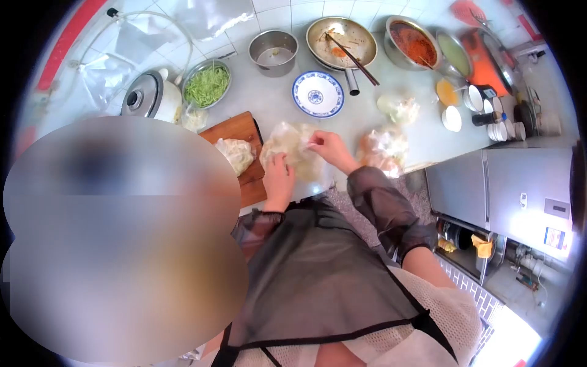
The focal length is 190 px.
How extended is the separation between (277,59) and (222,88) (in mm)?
229

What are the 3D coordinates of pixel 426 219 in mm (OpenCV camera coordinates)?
(1162, 290, 1417)

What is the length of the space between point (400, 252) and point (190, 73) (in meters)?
0.85

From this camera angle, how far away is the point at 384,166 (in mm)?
539

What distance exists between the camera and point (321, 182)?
1.927 feet

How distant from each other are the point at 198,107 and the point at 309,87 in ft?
1.27

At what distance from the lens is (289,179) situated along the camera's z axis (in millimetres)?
463

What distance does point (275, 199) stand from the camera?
0.44 meters

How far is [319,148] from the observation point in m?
0.44

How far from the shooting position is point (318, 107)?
0.57 metres

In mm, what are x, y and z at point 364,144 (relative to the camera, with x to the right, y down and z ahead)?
(209, -142, 568)

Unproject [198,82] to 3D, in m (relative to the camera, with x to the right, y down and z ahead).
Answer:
(-0.365, -0.382, 0.531)

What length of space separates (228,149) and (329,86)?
0.39m

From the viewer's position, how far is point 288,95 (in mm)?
558

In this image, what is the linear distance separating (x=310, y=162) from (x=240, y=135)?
0.24 metres

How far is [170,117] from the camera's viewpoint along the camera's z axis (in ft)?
1.59

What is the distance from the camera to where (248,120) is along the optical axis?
1.899ft
